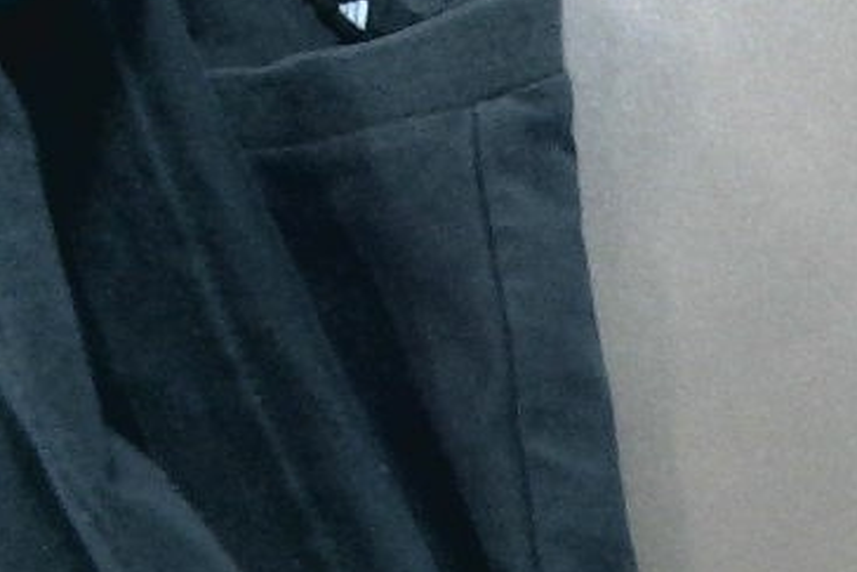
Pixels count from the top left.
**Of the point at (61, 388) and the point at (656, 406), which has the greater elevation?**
The one that's higher is the point at (61, 388).

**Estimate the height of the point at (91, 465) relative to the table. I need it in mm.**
The point at (91, 465) is 22 millimetres above the table.

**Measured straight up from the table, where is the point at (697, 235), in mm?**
Measured up from the table, the point at (697, 235) is at 0 millimetres.

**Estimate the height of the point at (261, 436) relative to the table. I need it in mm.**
The point at (261, 436) is 17 millimetres above the table.

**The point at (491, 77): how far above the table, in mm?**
The point at (491, 77) is 16 millimetres above the table.

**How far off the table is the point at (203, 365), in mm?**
The point at (203, 365) is 15 millimetres above the table.

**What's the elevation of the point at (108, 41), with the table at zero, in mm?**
Measured up from the table, the point at (108, 41) is at 18 millimetres.

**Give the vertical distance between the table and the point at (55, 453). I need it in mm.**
Measured up from the table, the point at (55, 453) is at 23 millimetres.

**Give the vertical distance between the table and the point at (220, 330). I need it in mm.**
Relative to the table, the height of the point at (220, 330) is 16 millimetres.

